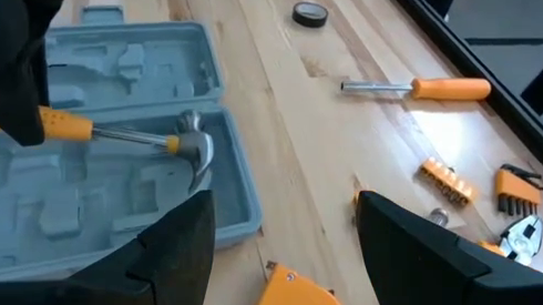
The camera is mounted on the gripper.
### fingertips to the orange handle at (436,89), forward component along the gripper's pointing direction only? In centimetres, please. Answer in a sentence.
The fingertips would draw level with the orange handle at (436,89) after a forward move of 28.6 centimetres.

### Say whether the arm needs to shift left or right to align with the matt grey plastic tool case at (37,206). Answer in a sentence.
To grasp the matt grey plastic tool case at (37,206), the jaws have to slide left.

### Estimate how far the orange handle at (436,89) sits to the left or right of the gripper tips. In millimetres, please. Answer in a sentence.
Lining my fingers up with the orange handle at (436,89) takes a sideways move of 173 millimetres right.

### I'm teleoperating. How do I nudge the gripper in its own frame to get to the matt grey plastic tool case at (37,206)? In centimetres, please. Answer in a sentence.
Using the gripper's own axes, the move from the fingertips to the matt grey plastic tool case at (37,206) is 16.5 centimetres left, 6.8 centimetres down and 12.0 centimetres forward.

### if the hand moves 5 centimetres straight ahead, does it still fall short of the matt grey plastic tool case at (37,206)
yes

